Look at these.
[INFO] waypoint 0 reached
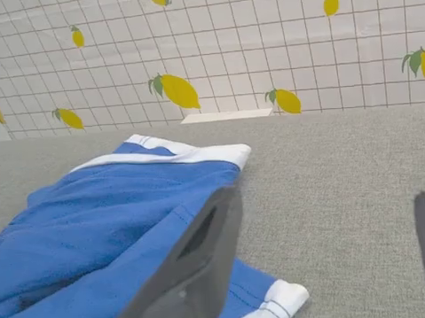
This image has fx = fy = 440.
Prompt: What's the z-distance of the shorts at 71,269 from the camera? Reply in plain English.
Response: The depth is 243 mm.

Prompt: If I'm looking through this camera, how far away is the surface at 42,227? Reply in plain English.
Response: I'd say 258 mm.

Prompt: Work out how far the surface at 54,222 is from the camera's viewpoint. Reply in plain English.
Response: 272 mm.

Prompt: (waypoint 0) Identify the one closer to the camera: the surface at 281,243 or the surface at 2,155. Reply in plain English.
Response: The surface at 281,243 is the nearer one.

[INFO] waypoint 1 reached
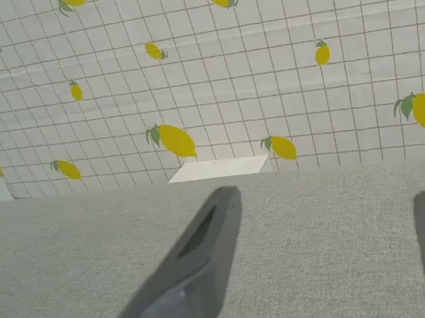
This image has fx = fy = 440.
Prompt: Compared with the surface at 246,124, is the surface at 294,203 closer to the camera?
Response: Yes

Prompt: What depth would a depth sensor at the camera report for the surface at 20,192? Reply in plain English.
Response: The depth is 1358 mm.

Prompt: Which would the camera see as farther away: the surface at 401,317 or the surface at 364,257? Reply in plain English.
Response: The surface at 364,257 sits farther back.

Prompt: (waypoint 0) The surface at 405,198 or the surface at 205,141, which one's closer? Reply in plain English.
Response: The surface at 405,198.

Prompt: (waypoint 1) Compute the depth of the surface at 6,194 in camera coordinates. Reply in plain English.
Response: Depth: 1380 mm.

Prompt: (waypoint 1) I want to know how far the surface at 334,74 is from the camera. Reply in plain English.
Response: About 851 mm from the camera.

